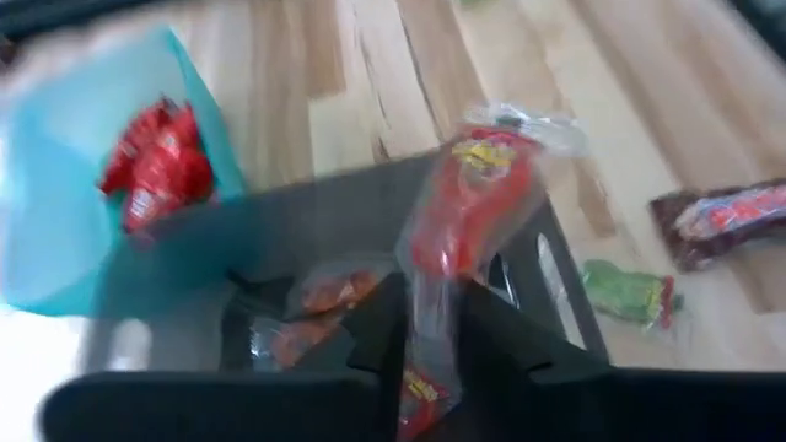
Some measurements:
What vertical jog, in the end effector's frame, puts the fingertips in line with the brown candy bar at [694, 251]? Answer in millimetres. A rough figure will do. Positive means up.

-29

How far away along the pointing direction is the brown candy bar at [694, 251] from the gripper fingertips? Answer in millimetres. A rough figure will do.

95

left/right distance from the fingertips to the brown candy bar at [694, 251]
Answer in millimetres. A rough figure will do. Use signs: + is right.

147

